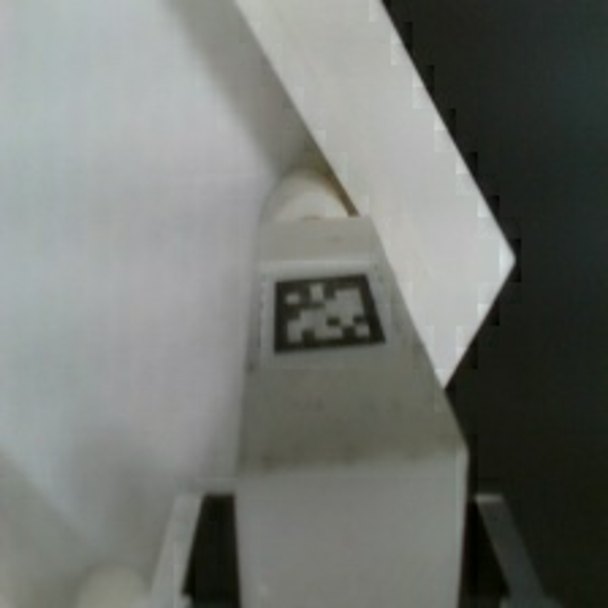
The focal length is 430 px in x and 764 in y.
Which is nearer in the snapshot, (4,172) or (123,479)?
(4,172)

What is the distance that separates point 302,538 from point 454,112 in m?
0.119

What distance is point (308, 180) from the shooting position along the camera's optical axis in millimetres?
137

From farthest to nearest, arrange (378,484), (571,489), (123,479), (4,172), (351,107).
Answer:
(571,489) > (123,479) > (4,172) > (351,107) > (378,484)

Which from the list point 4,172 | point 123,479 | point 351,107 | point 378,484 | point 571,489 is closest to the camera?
point 378,484

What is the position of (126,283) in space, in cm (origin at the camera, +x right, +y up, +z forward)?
(-6.4, 0.3, 15.1)

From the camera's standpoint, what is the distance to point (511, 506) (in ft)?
0.605

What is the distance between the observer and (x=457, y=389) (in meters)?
0.172

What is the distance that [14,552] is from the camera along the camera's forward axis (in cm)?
16.6

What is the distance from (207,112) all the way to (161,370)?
0.056 m

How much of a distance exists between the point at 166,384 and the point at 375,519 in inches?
4.55

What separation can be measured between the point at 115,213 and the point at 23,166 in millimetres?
30

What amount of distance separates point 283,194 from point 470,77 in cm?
7.0

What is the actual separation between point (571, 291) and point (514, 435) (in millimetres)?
39

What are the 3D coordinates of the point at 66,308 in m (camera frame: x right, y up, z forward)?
(-0.085, -0.002, 0.151)

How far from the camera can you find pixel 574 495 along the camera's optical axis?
18.6 centimetres

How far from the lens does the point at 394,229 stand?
128 mm

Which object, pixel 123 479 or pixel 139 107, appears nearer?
pixel 139 107

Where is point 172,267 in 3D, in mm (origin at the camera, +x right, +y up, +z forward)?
(-48, 6, 152)

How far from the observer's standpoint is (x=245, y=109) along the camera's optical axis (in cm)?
14.4

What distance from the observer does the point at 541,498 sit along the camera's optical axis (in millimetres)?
185

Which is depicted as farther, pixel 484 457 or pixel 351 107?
pixel 484 457

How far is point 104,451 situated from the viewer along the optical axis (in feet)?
0.531
